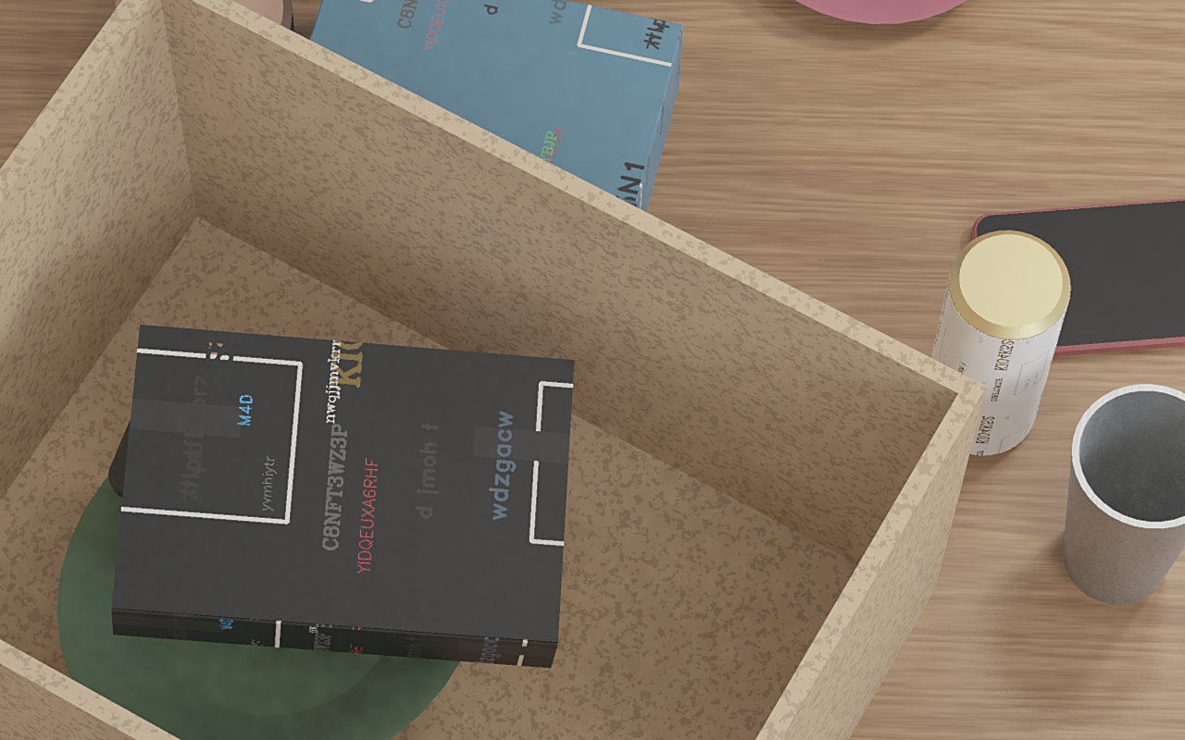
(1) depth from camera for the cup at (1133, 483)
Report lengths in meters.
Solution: approximately 1.78 meters
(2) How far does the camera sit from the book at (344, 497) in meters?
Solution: approximately 1.64 meters
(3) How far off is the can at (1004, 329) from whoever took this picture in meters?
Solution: approximately 1.70 meters
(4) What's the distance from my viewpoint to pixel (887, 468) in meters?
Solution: approximately 1.69 meters
